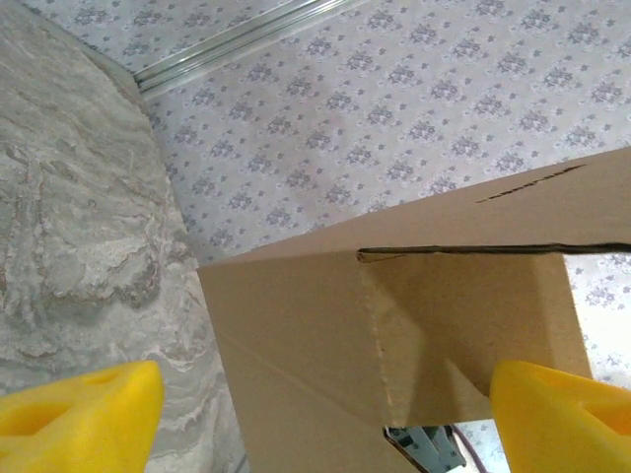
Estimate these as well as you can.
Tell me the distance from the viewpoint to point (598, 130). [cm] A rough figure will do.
Depth: 70 cm.

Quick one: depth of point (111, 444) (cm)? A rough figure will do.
Roughly 7 cm.

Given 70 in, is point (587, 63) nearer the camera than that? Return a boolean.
True

